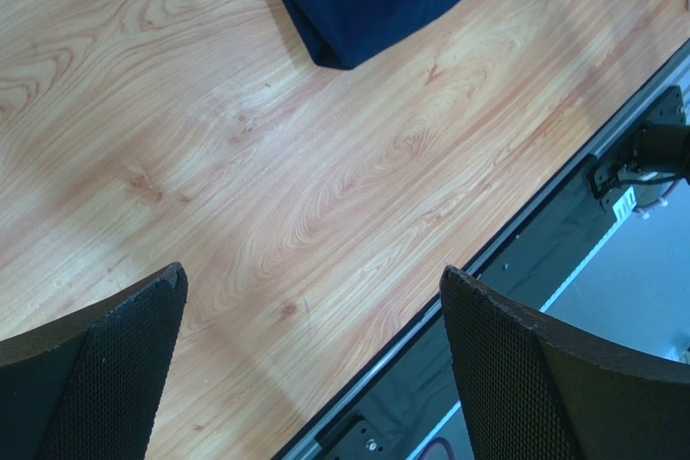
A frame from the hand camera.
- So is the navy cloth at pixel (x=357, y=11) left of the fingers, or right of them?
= right
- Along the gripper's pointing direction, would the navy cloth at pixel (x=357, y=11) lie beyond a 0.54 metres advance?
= no
